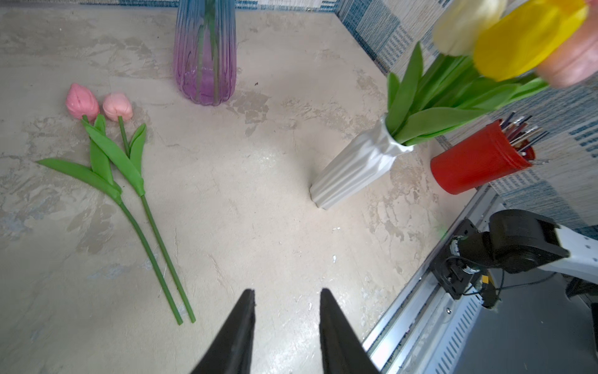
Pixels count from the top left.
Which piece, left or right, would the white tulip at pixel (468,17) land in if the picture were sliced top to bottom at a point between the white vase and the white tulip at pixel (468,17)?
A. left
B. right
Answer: B. right
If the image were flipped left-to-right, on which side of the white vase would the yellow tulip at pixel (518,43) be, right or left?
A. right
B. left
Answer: B. left
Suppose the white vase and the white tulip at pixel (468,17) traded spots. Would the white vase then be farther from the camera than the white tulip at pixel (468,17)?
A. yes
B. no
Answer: B. no
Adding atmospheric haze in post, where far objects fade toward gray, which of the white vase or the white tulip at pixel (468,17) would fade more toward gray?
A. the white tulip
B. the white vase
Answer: B. the white vase
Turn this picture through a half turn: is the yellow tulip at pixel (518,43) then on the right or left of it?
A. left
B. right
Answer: A. left
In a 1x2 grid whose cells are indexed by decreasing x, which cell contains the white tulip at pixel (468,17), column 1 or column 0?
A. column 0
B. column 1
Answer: A. column 0
